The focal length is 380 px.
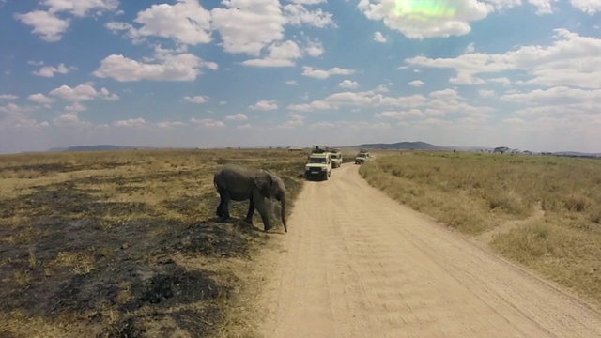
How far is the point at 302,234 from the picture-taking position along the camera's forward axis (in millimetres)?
14109

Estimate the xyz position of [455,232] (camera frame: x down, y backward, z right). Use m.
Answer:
(2.40, -14.60, 5.90)

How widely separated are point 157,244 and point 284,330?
21.0ft

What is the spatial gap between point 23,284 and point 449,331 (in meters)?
8.99

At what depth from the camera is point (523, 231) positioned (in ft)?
43.8

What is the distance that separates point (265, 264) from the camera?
10430 mm

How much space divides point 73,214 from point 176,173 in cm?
2040

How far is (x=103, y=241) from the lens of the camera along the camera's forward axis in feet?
40.4

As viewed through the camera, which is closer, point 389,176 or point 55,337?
point 55,337

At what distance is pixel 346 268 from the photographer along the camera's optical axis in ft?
33.5

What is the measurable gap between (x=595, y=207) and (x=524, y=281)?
1159 cm

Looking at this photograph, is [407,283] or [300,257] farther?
[300,257]

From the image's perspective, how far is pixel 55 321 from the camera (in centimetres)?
687

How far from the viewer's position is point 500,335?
6602 mm

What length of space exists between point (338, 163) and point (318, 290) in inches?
1878

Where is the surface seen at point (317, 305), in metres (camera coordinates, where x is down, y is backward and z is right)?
(2.78, -7.84, 0.35)

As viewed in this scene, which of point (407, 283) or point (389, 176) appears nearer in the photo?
point (407, 283)

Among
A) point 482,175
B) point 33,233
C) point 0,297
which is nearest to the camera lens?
point 0,297

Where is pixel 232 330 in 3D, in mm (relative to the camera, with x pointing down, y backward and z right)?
(2782, -6609, -1169)

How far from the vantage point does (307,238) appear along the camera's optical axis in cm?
1354

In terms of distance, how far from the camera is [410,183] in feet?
96.3

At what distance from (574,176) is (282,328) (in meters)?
36.9

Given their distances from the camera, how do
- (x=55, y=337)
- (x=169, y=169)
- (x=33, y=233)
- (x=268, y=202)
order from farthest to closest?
(x=169, y=169) > (x=268, y=202) > (x=33, y=233) > (x=55, y=337)
